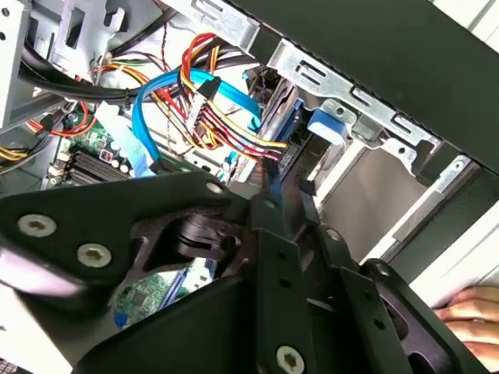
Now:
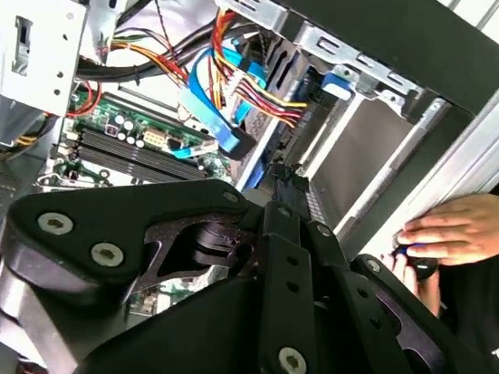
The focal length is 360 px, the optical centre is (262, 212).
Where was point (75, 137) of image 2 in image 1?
[66, 158]
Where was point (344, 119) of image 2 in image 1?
[337, 170]
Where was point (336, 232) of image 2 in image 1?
hidden
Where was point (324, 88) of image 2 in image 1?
[310, 127]
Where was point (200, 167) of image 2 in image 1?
hidden
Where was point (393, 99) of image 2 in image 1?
[402, 150]
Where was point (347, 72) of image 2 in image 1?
[340, 111]
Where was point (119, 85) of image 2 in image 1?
[120, 110]
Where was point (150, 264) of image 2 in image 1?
on the gripper
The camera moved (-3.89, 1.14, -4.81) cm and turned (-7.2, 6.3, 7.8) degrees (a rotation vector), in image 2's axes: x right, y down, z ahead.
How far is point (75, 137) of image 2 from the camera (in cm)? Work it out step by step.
Same point in image 1: (66, 158)
Lens distortion: small
Corrected for the turn = (66, 158) rotated by (7.2, -6.3, -7.8) degrees = (-4, 138)
Parallax in x = -4 - 75 = -79 px
Pixels from centre = -4 - 262 = -266 px
Depth = (focal length * move right - pixels from centre * move ahead) / parallax = (360 * (-3.89) - (-266) * (-4.81)) / (-79) = (-1400.4 - 1279.46) / (-79) = -2679.86 / (-79) = 33.9 cm
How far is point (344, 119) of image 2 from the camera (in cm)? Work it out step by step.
Same point in image 1: (337, 170)
Lens distortion: small
Corrected for the turn = (337, 170) rotated by (7.2, -6.3, -7.8) degrees = (288, 117)
Parallax in x = 288 - 344 = -56 px
Pixels from centre = 288 - 262 = 26 px
Depth = (focal length * move right - pixels from centre * move ahead) / parallax = (360 * (-3.89) - 26 * (-4.81)) / (-56) = (-1400.4 - (-125.06)) / (-56) = -1275.34 / (-56) = 22.8 cm
